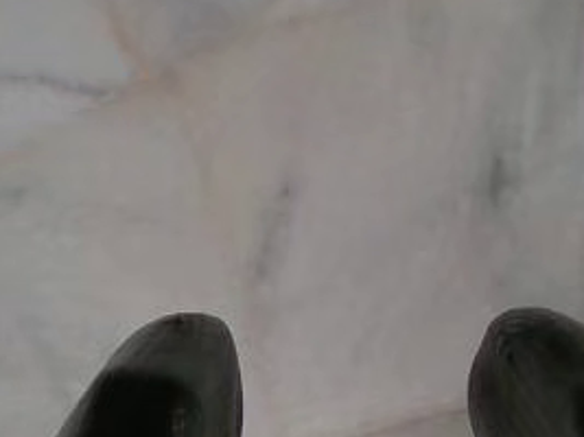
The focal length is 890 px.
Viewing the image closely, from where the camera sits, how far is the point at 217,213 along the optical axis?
713mm

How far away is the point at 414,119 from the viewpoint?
697 millimetres

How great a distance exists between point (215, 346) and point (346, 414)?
59.9 centimetres

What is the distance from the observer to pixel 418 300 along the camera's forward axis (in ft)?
2.236

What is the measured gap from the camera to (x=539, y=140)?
0.680 metres

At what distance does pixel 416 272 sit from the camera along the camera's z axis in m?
0.684

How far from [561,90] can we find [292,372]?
0.979 feet

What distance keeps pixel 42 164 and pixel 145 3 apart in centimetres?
15.8

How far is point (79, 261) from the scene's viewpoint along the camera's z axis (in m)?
0.727

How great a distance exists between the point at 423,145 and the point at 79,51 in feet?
0.965

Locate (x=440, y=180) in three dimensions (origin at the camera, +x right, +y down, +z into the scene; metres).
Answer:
(0.115, -0.028, 0.689)

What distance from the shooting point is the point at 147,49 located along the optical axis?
738 mm

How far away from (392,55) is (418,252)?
156 mm

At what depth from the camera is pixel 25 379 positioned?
0.724m

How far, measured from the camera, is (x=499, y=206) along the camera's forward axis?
680 millimetres

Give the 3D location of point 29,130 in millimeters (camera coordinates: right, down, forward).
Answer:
(-218, -72, 751)

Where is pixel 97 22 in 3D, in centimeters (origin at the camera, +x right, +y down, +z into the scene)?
(-16.0, -16.0, 75.0)

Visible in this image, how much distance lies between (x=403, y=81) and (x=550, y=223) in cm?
15.7
